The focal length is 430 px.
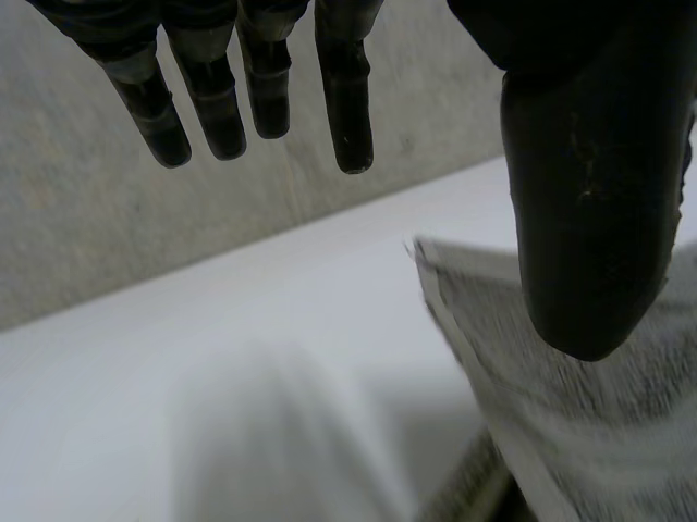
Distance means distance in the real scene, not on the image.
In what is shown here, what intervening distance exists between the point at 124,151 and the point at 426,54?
469mm

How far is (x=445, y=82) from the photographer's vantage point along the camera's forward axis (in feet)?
2.301

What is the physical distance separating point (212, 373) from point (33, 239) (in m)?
0.335

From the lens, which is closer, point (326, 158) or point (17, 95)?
point (17, 95)

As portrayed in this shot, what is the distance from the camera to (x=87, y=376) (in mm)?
399

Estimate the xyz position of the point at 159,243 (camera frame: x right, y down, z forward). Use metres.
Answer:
(-0.260, -0.030, 0.583)

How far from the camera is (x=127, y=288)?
576mm

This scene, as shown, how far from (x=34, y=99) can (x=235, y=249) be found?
293mm

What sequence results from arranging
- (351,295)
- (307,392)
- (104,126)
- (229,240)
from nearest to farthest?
(307,392), (351,295), (104,126), (229,240)

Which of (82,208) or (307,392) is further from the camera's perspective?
(82,208)

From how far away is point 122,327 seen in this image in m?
0.476

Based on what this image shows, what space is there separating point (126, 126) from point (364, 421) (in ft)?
1.533

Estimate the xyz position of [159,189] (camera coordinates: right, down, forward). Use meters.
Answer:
(-0.253, -0.100, 0.566)

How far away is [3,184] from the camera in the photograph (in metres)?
0.496

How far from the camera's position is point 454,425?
279 millimetres

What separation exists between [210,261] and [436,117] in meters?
0.431

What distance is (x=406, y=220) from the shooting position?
595 millimetres

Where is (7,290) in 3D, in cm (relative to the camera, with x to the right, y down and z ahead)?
(-42.4, 3.3, 52.4)

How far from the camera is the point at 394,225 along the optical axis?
0.583 metres

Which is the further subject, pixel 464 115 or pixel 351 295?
pixel 464 115

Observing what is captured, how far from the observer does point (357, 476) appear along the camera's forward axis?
0.854ft

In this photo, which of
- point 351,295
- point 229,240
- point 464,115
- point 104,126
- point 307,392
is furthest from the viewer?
point 464,115

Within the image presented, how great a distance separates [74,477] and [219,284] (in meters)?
0.266
